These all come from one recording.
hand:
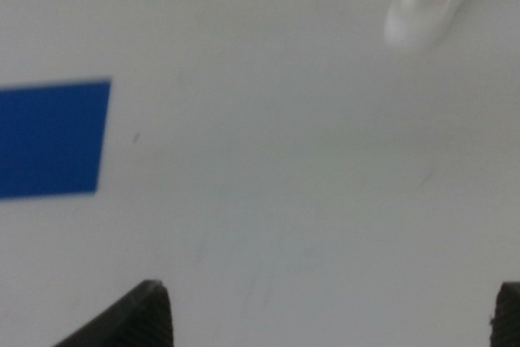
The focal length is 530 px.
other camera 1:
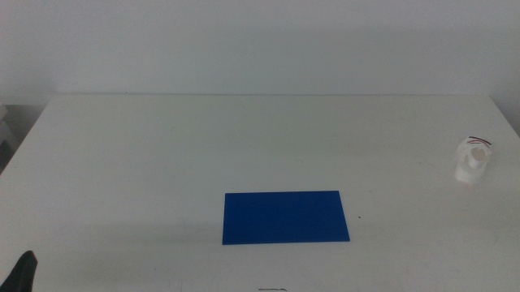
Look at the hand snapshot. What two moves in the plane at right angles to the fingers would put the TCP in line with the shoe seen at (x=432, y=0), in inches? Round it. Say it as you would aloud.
Right by four inches, up by two inches
